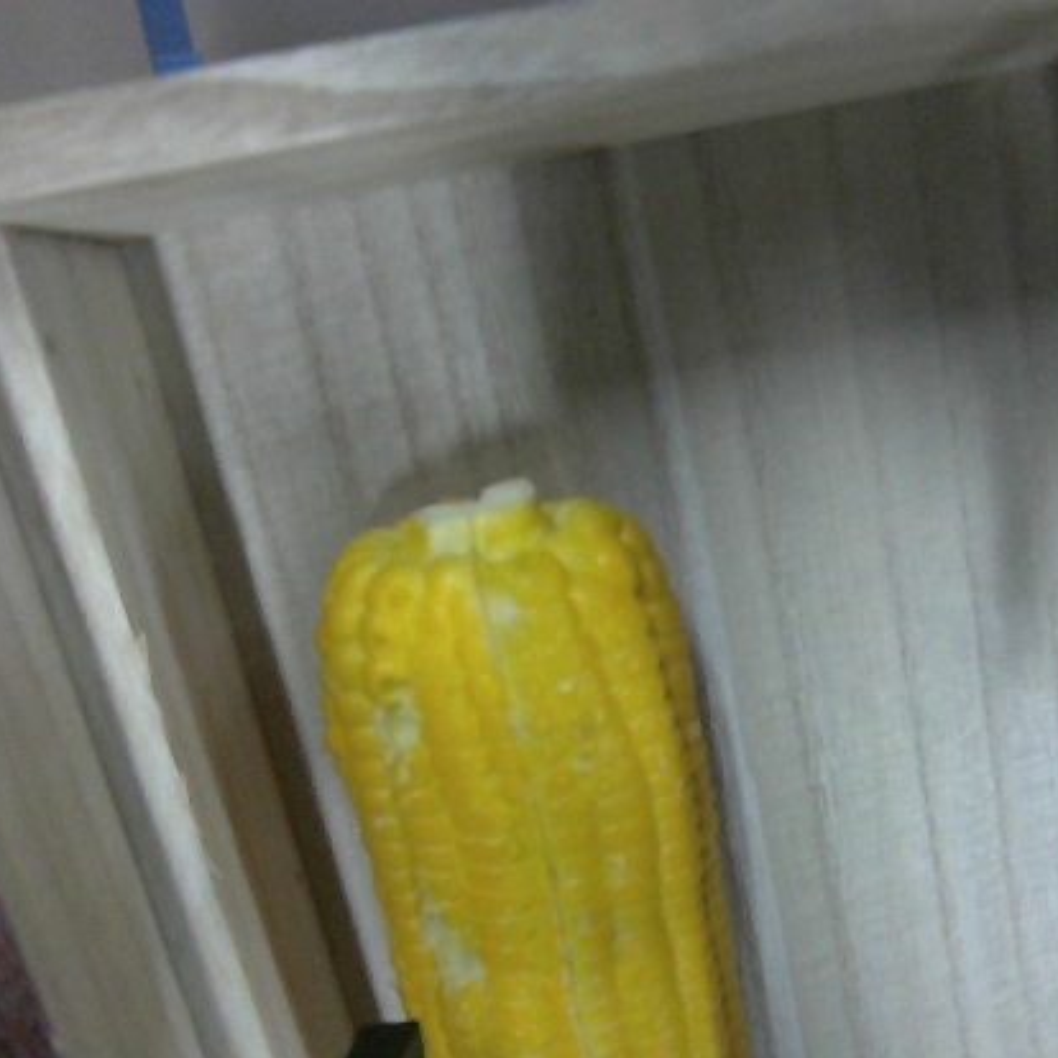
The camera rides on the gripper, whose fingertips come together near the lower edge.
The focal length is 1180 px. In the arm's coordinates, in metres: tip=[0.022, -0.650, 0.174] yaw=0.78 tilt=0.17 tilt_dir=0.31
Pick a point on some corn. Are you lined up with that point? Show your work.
Corn: pixel (507, 665)
Spot straight below the gripper: (746, 966)
Error right in the image: about -0.034 m
Error up in the image: about 0.053 m
Image right, in the arm's axes = (cos(yaw), sin(yaw)) = (cos(0.78), sin(0.78)) = (0.711, 0.703)
Image up, in the arm's axes = (-sin(yaw), cos(yaw)) = (-0.703, 0.711)
Move = error right * image right + error up * image up = -0.034 * (0.711, 0.703) + 0.053 * (-0.703, 0.711) = (-0.061, 0.014) m
New position = tip + move = (0.022, -0.650) + (-0.061, 0.014) = (-0.039, -0.636) m
Length of the move = sqrt((-0.061)^2 + 0.014^2) = 0.063 m
Lined up (within 0.02 m)? 0.063 >= 0.02, so no
